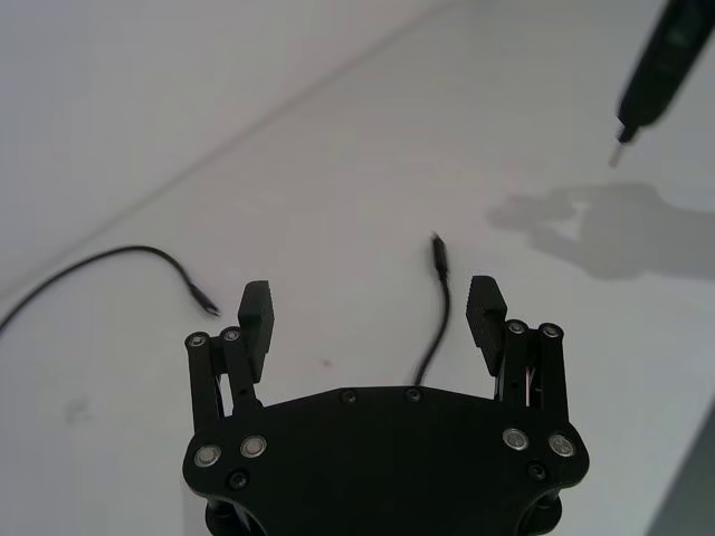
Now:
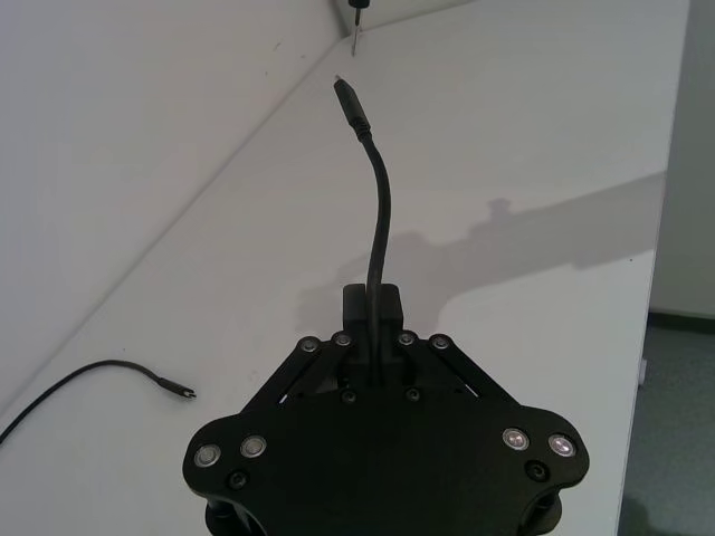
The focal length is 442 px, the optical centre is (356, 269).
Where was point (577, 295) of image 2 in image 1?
[675, 329]
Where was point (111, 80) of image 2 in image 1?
out of view
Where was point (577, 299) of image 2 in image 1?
[674, 334]
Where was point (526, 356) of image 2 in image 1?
[598, 375]
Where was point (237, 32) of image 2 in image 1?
out of view
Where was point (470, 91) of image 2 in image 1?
[615, 78]
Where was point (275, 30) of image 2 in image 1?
out of view
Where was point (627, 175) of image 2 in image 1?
out of view
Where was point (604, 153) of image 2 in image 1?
out of view
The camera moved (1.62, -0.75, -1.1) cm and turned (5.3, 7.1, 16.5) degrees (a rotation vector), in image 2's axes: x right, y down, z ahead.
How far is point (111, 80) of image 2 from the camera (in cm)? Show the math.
Match in image 1: out of view, so can't triangulate
Depth by eye ~ 50.7 cm
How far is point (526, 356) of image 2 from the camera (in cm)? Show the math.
Match in image 1: (598, 375)
Lens distortion: small
With the camera's turn undone = (598, 375) rotated by (-5.3, -7.1, -16.5) degrees = (560, 348)
Parallax in x = 560 - 526 = 34 px
Pixels from centre = 560 - 356 = 204 px
Depth = (focal length * move right - pixels from centre * move ahead) / parallax = (442 * 1.62 - 204 * (-1.1)) / 34 = (716.04 - (-224.4)) / 34 = 940.44 / 34 = 27.7 cm
